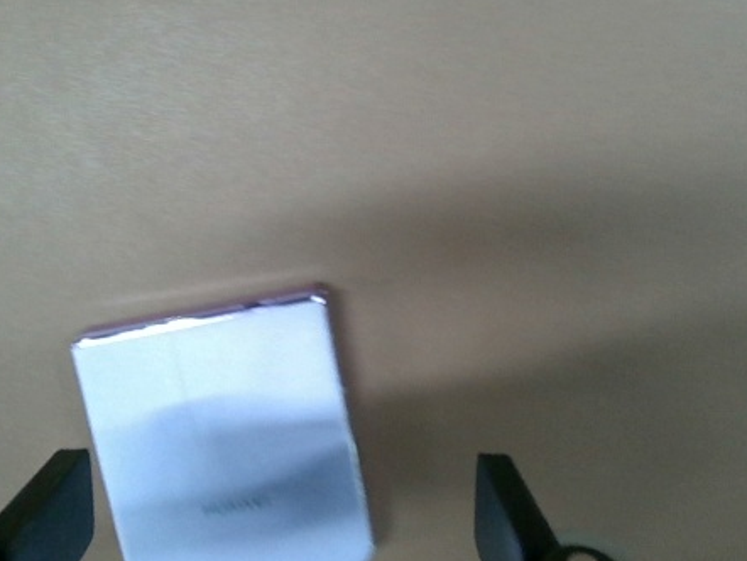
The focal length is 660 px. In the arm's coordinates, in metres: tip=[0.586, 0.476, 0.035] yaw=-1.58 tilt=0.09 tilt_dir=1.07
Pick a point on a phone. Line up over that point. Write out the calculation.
Phone: at (218, 411)
Going straight down, the gripper lands at: (301, 435)
Gap right in the image ≈ -0.023 m
Gap up in the image ≈ 0.007 m
Image right, in the arm's axes = (cos(yaw), sin(yaw)) = (cos(-1.58), sin(-1.58)) = (-0.009, -1.000)
Image up, in the arm's axes = (-sin(yaw), cos(yaw)) = (1.000, -0.009)
Move = gap right * image right + gap up * image up = -0.023 * (-0.009, -1.000) + 0.007 * (1.000, -0.009) = (0.007, 0.023) m
Goal = tip + move = (0.586, 0.476) + (0.007, 0.023) = (0.593, 0.499) m
Length of the move = sqrt(0.007^2 + 0.023^2) = 0.024 m
Lined up already (within 0.02 m)? 0.024 >= 0.02, so no
